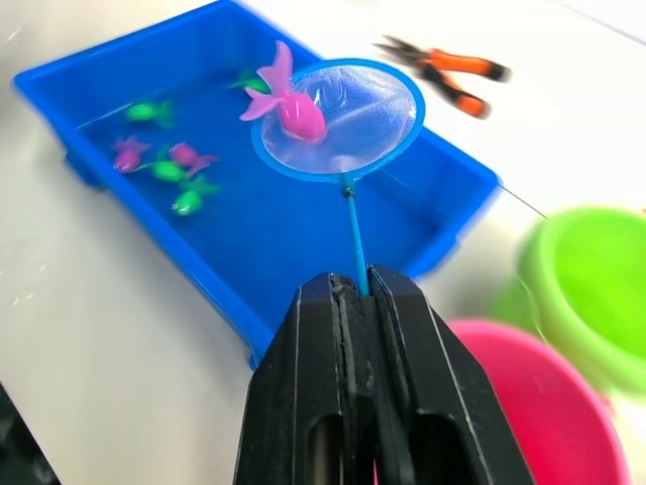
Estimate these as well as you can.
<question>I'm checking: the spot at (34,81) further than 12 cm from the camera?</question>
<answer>yes</answer>
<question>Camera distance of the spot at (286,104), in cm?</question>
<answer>17.7 cm</answer>
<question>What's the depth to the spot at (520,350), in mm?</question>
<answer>184 mm</answer>
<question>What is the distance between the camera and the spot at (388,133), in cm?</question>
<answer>16.9 cm</answer>
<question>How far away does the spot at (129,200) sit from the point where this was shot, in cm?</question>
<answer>23.6 cm</answer>
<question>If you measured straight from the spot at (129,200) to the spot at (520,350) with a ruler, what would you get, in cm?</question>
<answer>22.7 cm</answer>
